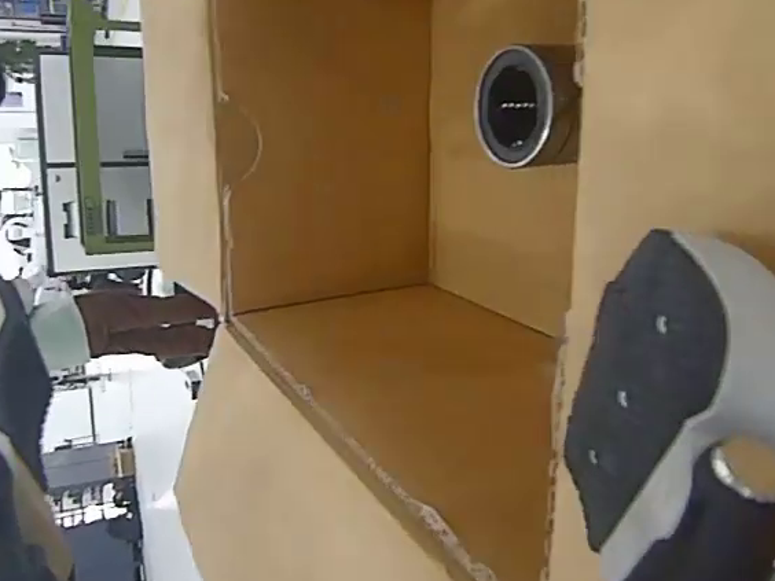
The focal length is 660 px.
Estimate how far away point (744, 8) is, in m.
0.097
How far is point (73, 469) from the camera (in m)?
5.159
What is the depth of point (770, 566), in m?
0.069
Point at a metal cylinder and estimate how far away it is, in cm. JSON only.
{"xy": [528, 96], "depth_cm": 27.9}
